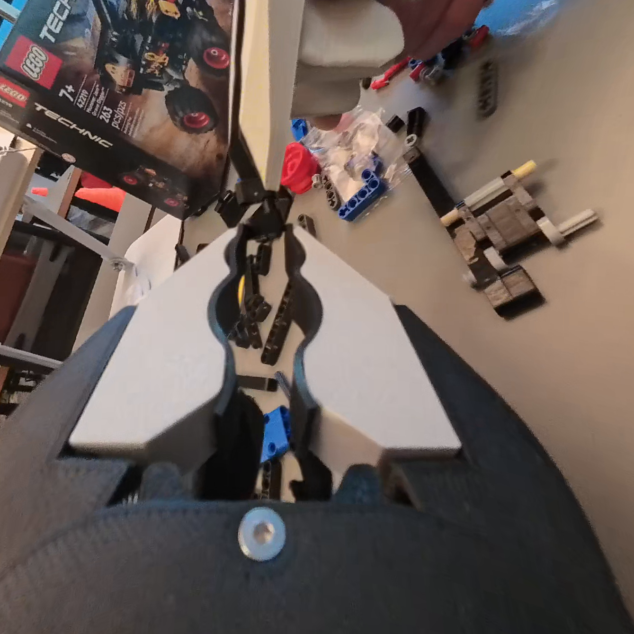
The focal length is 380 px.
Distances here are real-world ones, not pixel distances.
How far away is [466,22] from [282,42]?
0.10 m

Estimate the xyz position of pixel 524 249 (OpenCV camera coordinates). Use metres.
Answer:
(0.080, -0.029, 0.164)

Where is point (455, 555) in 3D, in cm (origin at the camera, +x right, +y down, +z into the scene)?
(1.6, 2.9, 5.4)

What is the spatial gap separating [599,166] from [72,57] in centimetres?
34.1

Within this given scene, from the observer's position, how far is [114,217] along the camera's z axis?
1.83 metres

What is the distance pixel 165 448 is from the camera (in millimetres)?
65

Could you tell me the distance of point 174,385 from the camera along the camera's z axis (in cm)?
7.3

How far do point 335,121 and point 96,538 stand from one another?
176 mm

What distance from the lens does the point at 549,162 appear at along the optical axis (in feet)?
0.54

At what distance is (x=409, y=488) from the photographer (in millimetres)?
64

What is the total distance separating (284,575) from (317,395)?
3.0 centimetres

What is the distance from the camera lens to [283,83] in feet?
0.39

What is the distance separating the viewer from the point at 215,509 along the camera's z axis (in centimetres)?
5.4

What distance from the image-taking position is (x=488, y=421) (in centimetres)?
7.5

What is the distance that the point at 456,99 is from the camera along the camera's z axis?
20.1 centimetres

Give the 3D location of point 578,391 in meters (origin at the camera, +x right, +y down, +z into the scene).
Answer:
(0.084, 0.023, 0.144)
